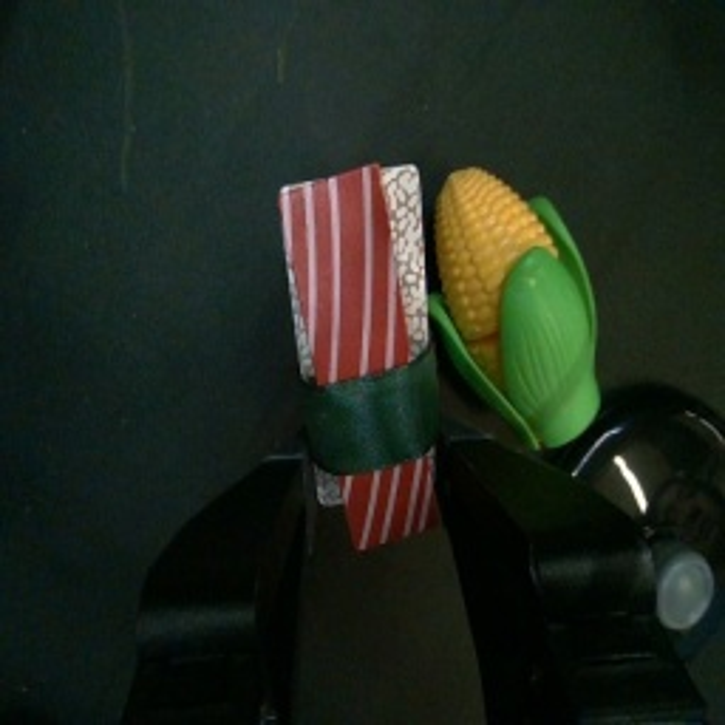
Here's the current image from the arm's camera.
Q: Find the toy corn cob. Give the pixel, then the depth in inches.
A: (x=525, y=298), 5.4 inches
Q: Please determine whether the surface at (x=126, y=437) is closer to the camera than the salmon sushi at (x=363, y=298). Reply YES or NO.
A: NO.
